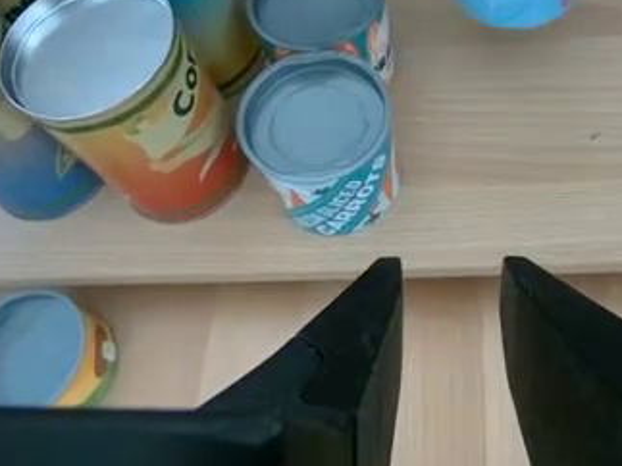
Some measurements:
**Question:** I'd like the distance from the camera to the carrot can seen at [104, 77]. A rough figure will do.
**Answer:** Approx. 9 in

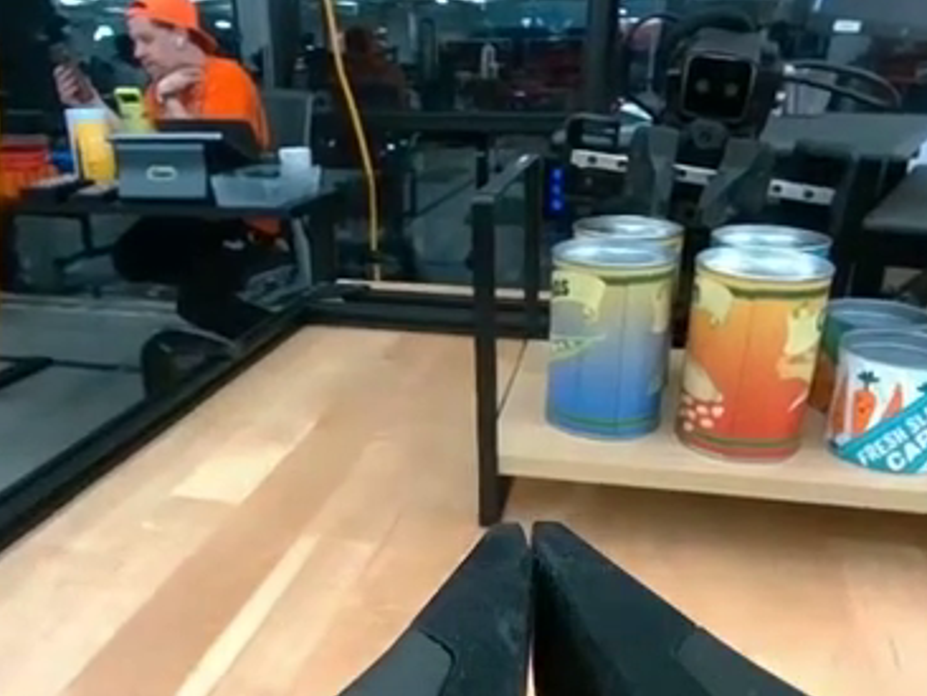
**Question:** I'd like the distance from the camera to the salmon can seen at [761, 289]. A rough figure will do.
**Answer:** Approx. 16 in

